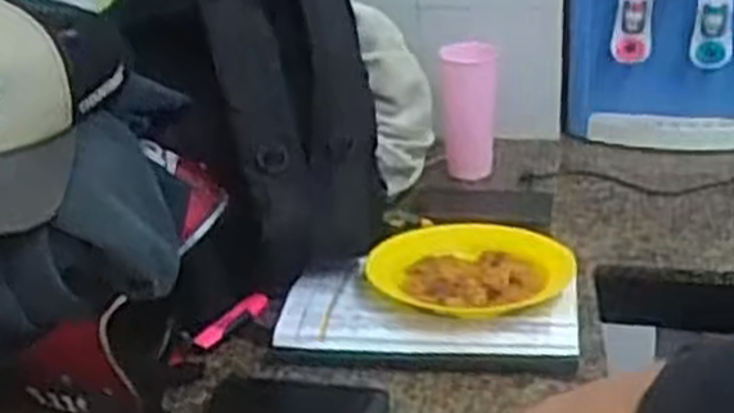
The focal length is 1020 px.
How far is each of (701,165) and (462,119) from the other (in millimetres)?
311

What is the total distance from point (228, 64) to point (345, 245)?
225 millimetres

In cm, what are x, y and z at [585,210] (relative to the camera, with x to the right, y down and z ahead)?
(26.2, 0.4, 123.0)

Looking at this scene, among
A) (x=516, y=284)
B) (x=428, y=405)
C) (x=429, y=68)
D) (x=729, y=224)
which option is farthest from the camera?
(x=429, y=68)

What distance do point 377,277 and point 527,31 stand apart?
0.57 meters

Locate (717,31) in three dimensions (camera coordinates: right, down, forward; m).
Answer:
(0.454, -0.227, 1.330)

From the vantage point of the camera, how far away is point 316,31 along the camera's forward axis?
111.4 centimetres

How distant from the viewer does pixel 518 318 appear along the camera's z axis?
0.98 meters

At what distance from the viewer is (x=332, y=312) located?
3.413 ft

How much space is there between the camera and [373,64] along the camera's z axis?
3.910ft

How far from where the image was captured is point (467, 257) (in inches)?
43.23

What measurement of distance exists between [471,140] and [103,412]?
660mm

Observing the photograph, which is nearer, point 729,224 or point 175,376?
point 175,376

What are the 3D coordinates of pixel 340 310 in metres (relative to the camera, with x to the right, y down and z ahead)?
(-0.028, 0.106, 1.040)

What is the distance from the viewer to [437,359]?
97.7cm

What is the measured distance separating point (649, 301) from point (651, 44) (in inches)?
15.34

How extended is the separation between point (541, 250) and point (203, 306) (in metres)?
0.37

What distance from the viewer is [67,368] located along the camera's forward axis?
2.866 feet

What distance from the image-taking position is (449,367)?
974 mm

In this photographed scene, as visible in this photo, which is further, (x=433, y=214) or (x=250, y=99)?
(x=433, y=214)

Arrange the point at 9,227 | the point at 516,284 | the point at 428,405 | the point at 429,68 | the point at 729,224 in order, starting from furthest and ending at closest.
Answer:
the point at 429,68
the point at 729,224
the point at 516,284
the point at 428,405
the point at 9,227

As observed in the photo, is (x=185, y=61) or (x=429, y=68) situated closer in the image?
(x=185, y=61)

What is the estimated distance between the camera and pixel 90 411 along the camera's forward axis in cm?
90.0
